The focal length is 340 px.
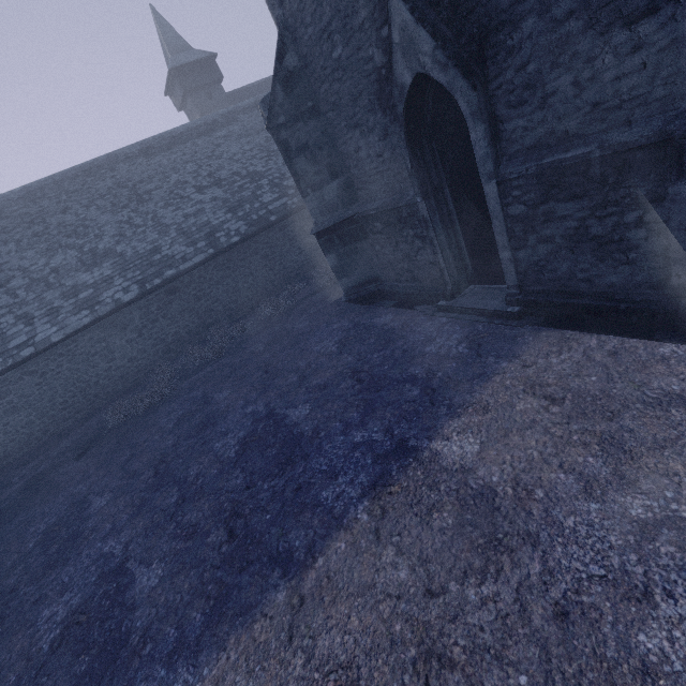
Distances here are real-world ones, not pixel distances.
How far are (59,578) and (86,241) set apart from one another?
1351 cm

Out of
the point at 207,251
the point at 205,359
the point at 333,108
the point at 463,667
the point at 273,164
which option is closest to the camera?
the point at 463,667

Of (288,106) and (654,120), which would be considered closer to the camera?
(654,120)

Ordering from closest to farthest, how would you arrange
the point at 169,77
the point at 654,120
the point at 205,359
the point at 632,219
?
the point at 654,120, the point at 632,219, the point at 205,359, the point at 169,77

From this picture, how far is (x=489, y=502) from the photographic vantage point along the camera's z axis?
364 centimetres

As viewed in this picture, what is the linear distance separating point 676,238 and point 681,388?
5.66 feet

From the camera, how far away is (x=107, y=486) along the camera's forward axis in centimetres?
767

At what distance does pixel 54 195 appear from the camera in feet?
52.3

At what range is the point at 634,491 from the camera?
3.14 metres

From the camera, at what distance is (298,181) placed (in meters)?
8.53

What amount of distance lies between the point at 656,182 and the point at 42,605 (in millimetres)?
10187

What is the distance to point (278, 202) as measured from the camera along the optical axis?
16141 millimetres

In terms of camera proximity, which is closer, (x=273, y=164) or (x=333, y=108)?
(x=333, y=108)

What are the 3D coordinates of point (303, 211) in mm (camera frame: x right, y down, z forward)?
(-1866, -6263, 16359)

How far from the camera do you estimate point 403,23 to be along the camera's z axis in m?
4.93

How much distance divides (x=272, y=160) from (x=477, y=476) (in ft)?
60.3

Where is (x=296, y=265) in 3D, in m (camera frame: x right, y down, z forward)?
(-2.26, -3.76, 16.61)

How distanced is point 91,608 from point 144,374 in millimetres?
10608

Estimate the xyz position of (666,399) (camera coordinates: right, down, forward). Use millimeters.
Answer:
(3515, 612, 3730)

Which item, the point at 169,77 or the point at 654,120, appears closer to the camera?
the point at 654,120

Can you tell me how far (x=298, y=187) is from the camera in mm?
8602

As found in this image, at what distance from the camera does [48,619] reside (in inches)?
198

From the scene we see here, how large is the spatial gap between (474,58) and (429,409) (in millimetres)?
4989
